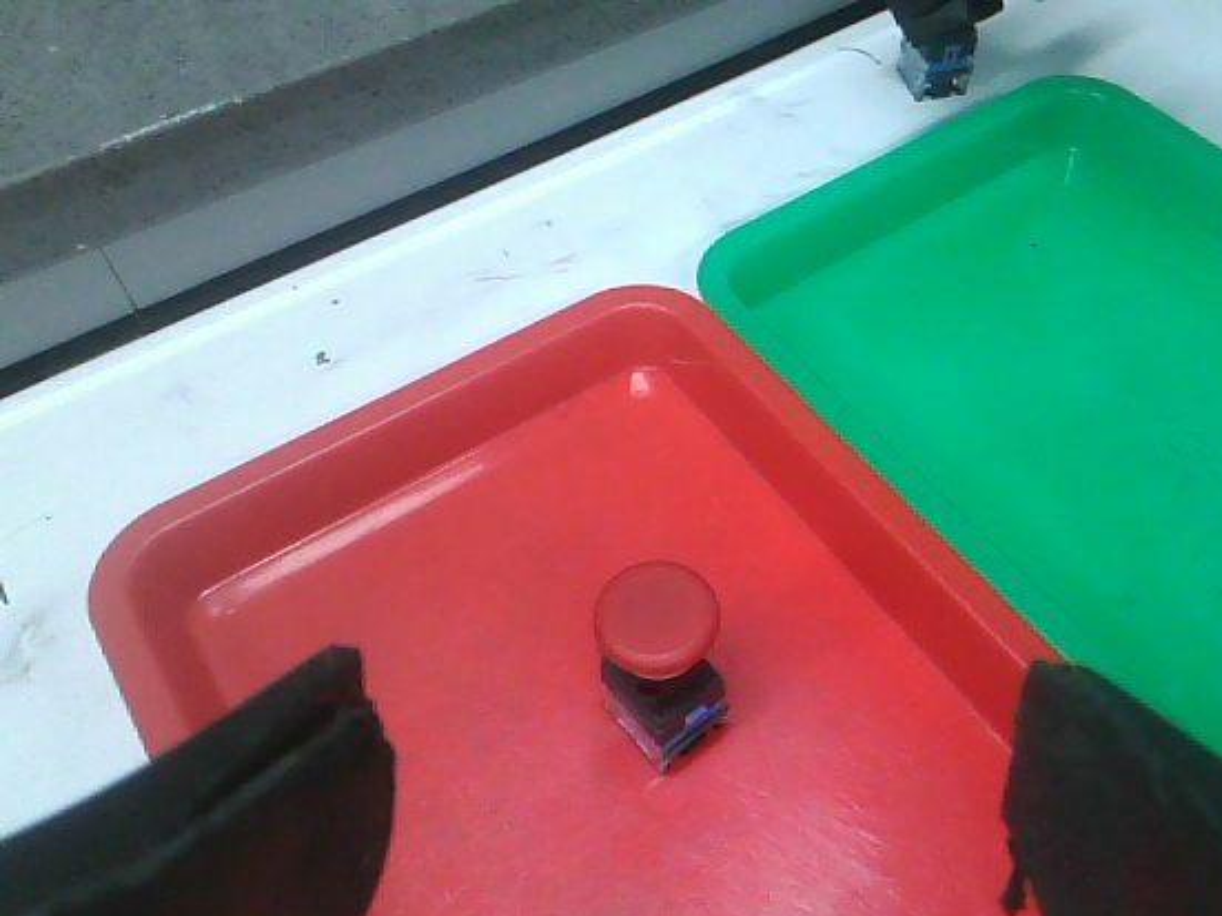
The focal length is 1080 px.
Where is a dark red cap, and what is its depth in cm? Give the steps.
Pixel: (657, 611)
Endpoints: (595, 619), (717, 619)
Size in pixels = 717 - 595 = 122 px
Actual size ≈ 3.6 cm
Depth = focal length * actual size / size in pixels = 1080 * 3.6 / 122 = 31.9 cm
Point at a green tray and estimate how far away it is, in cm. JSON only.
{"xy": [1116, 360], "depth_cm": 48.2}
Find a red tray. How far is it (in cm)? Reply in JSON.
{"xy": [770, 903], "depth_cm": 34.6}
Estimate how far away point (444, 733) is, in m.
0.382
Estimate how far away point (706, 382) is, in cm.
45.9
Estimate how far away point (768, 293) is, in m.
0.508
